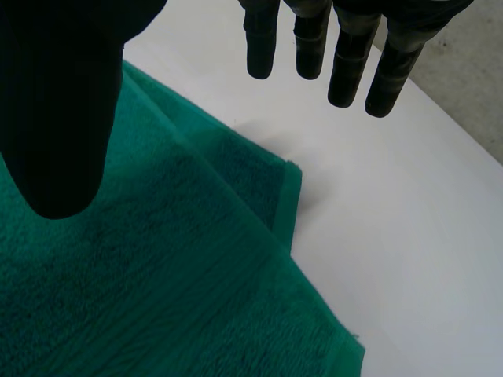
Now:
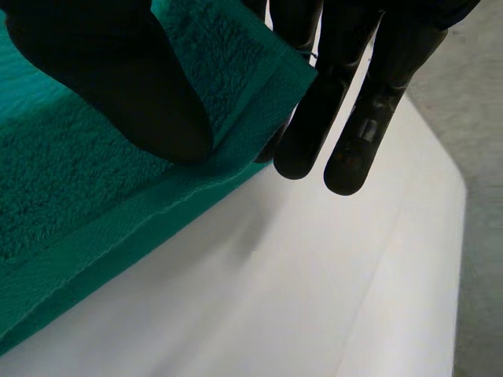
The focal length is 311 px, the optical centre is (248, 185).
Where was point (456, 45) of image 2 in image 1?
out of view
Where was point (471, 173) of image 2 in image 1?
out of view
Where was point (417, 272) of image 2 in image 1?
out of view
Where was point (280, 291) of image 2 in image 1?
out of view
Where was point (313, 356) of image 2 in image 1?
out of view
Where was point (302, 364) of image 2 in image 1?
out of view
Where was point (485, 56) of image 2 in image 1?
out of view
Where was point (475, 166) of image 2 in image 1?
out of view
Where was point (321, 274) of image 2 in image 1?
out of view
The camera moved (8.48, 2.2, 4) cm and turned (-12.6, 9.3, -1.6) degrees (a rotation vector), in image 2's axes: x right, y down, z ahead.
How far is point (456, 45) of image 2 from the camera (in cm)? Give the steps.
Same point in image 1: out of view, so can't triangulate
Estimated depth: about 49.8 cm
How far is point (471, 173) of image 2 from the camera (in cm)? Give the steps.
Same point in image 1: out of view, so can't triangulate
Estimated depth: about 57.1 cm
